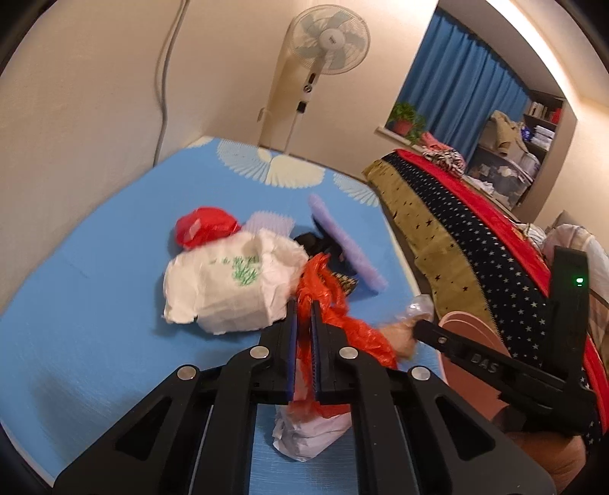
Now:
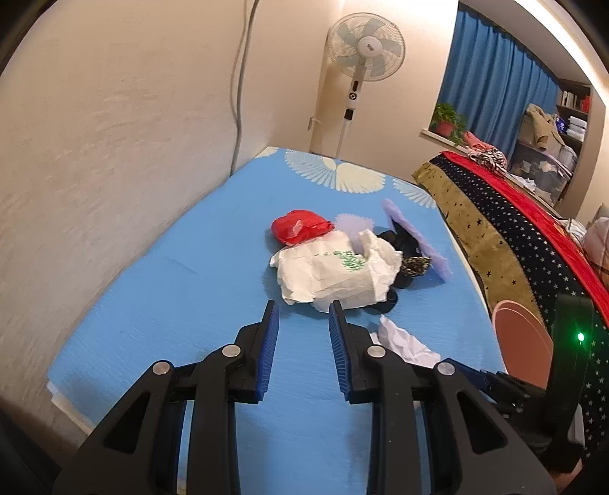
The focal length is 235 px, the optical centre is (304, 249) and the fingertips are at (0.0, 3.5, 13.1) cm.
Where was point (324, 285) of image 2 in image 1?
[207, 302]
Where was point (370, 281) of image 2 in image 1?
[261, 299]
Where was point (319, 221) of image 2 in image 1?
[222, 221]
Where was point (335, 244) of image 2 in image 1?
[237, 249]
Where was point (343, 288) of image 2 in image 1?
[228, 307]
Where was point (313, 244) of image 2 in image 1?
[212, 248]
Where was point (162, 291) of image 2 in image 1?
[57, 298]
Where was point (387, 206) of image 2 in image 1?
[313, 204]
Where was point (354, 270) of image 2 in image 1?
[242, 286]
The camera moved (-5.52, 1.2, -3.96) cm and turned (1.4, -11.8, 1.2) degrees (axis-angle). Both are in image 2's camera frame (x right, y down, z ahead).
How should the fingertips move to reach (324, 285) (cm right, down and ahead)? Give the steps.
Match in image 1: (207, 302)
Lens distortion: too large to triangulate
Depth by eye ≈ 21.3 cm
Right of the camera = (x - centre x) · depth / focal length = (324 - 304) · 21.3 / 235 = 1.8 cm
Down from the camera = (y - centre y) · depth / focal length = (285 - 249) · 21.3 / 235 = 3.3 cm
From the fingertips = (right, down, depth) - fingertips = (1.8, 3.3, 21.3) - (0.0, 3.5, 13.1) = (1.8, -0.2, 8.2) cm
If I closed now, would that point be between the fingertips? no
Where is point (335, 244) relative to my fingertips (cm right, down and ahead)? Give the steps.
Match in image 1: (237, 249)
Lens distortion: small
Corrected for the turn = (237, 249) rotated by (-1.4, 11.8, -1.2) degrees = (287, 256)
Parallax in x = 287 - 335 = -48 px
Pixels from centre = 287 - 304 = -17 px
Depth = (focal length · move right - pixels from centre · move ahead) / parallax = (235 · (-5.52) - (-17) · (-3.96)) / (-48) = (-1297.2 - 67.32) / (-48) = -1364.52 / (-48) = 28.4 cm
Right of the camera = (x - centre x) · depth / focal length = (335 - 304) · 28.4 / 235 = 3.7 cm
Down from the camera = (y - centre y) · depth / focal length = (244 - 249) · 28.4 / 235 = -0.6 cm
From the fingertips = (right, down, depth) - fingertips = (3.7, -0.6, 28.4) - (0.0, 3.5, 13.1) = (3.7, -4.1, 15.3) cm
If I closed now, would that point be between the fingertips? no
